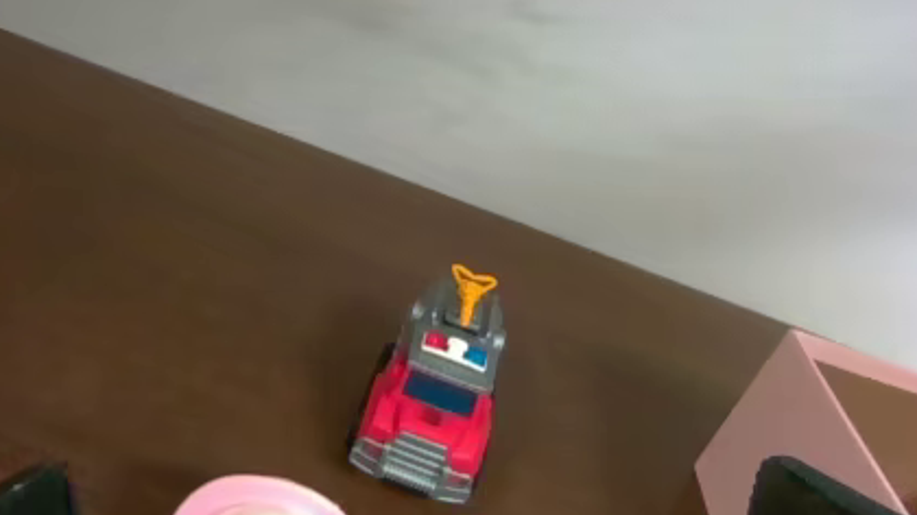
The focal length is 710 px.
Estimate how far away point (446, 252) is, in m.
0.546
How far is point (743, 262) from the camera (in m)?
0.614
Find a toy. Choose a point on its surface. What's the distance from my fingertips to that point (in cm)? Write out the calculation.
Where the fingertips would meet: at (411, 499), depth ≈ 9.5 cm
Toy: at (420, 439), depth ≈ 30.7 cm
Forward = object depth − fingertip depth = 30.7 − 9.5 = 21.2 cm
Right of the fingertips ≈ 0.2 cm
Down from the fingertips ≈ 4.9 cm
Distance = √(forward² + right² + down²) = √(21.2² + 0.2² + 4.9²) = 21.8 cm
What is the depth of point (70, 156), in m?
0.495
